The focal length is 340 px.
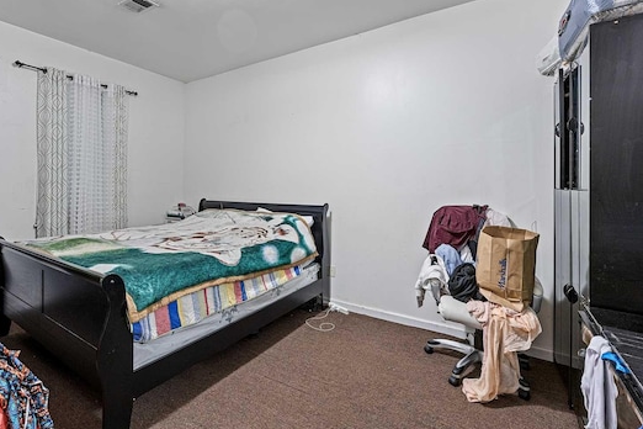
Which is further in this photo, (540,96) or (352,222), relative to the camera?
(352,222)

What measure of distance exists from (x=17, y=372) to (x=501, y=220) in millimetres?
2817

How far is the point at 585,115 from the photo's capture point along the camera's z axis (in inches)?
63.3

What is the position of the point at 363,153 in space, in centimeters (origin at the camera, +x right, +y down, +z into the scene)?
(39, -58, 321)

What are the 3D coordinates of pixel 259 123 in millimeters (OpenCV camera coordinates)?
(-721, -1037, 3790)

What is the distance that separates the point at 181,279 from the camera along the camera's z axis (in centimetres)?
184

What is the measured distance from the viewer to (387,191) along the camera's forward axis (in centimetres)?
311

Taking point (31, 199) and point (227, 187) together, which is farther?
point (227, 187)

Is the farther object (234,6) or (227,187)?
(227,187)

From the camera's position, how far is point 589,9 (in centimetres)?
146

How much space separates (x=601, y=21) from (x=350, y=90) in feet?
6.63

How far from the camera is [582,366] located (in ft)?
5.58

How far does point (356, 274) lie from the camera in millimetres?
3304

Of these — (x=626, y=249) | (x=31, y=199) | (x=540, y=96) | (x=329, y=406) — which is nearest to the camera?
(x=626, y=249)

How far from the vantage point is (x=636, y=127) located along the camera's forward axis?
4.67 ft

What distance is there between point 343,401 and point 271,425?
1.44 feet

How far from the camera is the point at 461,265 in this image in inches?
89.8

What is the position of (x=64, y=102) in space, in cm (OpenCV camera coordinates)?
(-255, -110, 314)

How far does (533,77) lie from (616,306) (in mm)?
1709

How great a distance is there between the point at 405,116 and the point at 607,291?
195 cm

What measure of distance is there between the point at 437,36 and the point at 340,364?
267 centimetres

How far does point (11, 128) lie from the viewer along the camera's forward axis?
2.85 m

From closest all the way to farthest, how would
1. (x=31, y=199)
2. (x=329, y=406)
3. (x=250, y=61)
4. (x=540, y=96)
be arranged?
(x=329, y=406), (x=540, y=96), (x=31, y=199), (x=250, y=61)
